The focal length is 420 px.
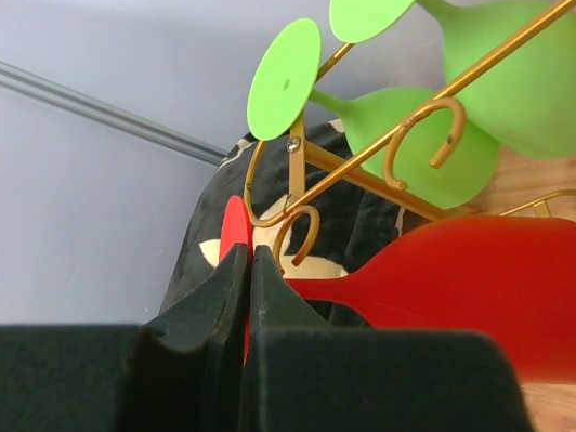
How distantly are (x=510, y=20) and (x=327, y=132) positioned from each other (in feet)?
0.966

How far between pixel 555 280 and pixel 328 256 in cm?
28.9

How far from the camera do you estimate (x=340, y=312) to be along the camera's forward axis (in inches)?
17.89

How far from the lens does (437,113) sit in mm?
277

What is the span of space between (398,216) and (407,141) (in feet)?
0.620

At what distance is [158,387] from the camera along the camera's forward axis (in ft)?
0.130

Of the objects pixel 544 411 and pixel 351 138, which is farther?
pixel 544 411

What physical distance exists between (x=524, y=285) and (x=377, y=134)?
5.31 inches

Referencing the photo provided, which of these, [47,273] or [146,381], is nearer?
[146,381]

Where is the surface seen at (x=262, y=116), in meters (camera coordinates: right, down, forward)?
(-0.016, -0.062, 0.259)

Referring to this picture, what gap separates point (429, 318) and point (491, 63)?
9.8 cm

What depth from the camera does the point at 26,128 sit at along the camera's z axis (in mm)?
684

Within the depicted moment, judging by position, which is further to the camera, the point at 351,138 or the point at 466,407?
the point at 351,138

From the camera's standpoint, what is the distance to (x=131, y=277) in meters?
0.768

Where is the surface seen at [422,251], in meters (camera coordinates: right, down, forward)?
(0.058, 0.015, 0.186)

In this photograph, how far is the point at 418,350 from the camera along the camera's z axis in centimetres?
3.3

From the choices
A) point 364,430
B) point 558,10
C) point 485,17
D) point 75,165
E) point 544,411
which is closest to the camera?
point 364,430

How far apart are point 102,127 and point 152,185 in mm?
140

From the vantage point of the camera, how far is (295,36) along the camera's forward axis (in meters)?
0.247

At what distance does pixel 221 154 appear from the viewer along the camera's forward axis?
85.9 cm

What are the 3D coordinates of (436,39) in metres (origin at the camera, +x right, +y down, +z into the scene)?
(0.157, -0.186, 0.442)

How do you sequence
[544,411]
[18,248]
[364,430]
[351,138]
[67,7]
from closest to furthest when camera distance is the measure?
[364,430] → [351,138] → [544,411] → [67,7] → [18,248]

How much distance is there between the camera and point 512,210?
0.466 metres
